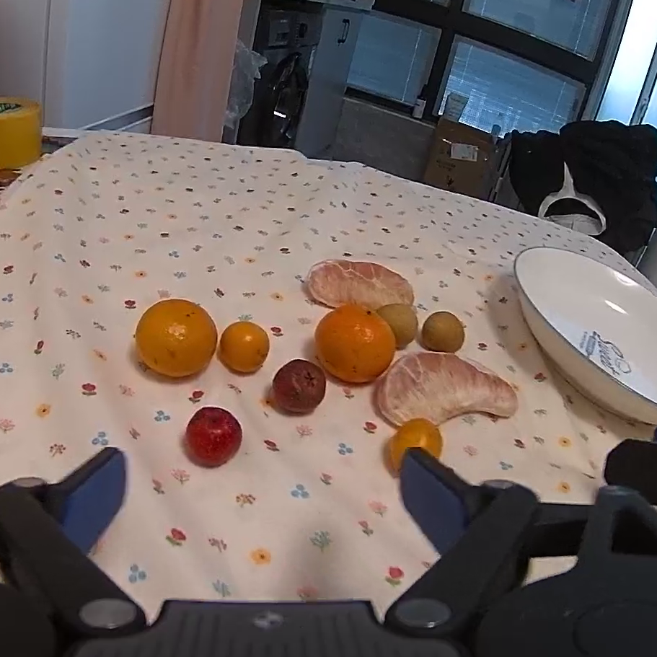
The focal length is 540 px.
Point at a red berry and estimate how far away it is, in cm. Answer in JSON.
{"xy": [213, 431], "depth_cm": 21.9}
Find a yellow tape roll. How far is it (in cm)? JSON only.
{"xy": [1, 128], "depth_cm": 41.1}
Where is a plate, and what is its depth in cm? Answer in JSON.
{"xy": [609, 333], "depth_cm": 38.5}
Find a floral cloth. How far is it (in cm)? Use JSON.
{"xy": [1, 369], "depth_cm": 24.0}
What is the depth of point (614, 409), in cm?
29.5
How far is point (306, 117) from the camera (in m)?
2.28
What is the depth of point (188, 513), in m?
0.20
